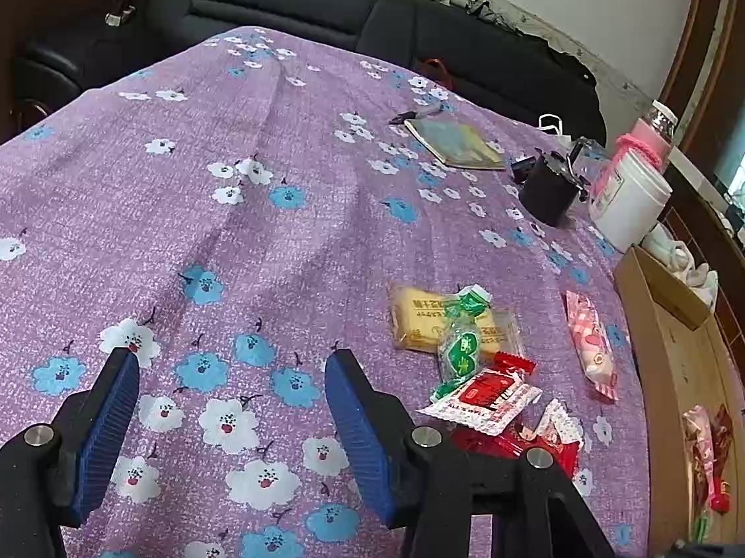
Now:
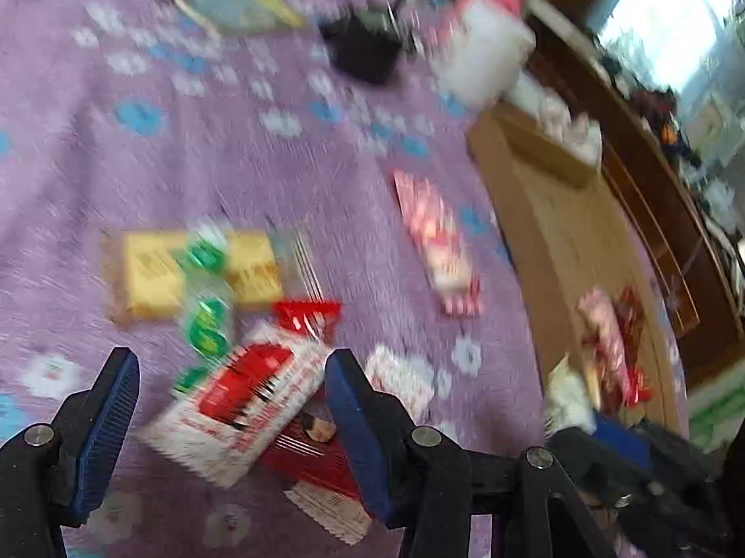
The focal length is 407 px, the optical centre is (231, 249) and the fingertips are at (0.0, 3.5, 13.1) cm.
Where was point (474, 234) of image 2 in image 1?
[615, 345]
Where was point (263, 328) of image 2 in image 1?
[490, 366]
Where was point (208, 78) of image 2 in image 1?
[440, 191]
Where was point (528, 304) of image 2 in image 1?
[646, 407]
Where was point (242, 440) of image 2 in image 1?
[494, 416]
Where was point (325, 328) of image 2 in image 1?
[525, 377]
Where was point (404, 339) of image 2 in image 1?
[566, 403]
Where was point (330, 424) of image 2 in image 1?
[532, 433]
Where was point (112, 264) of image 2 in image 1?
[391, 305]
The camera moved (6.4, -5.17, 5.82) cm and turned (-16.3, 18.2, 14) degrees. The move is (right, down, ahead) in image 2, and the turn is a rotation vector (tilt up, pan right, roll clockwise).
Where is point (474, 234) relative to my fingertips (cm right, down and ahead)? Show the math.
In image 1: (615, 345)
Lens distortion: too large to triangulate
Depth by eye ~ 23.3 cm
Right of the camera ~ 16.0 cm
Down from the camera ~ -1.0 cm
Offset = (right, down, depth) - fingertips = (16.0, -1.0, 23.3) - (0.0, 3.5, 13.1) = (16.0, -4.5, 10.2) cm
Between the fingers? no
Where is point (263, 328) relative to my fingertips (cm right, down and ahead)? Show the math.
In image 1: (490, 366)
Lens distortion: too large to triangulate
Depth by eye ~ 15.5 cm
Right of the camera = (x - centre x) * depth / focal length = (263 - 231) * 15.5 / 407 = 1.2 cm
Down from the camera = (y - centre y) * depth / focal length = (328 - 249) * 15.5 / 407 = 3.0 cm
Offset = (right, down, depth) - fingertips = (1.2, 3.0, 15.5) - (0.0, 3.5, 13.1) = (1.2, -0.5, 2.4) cm
Between the fingers? no
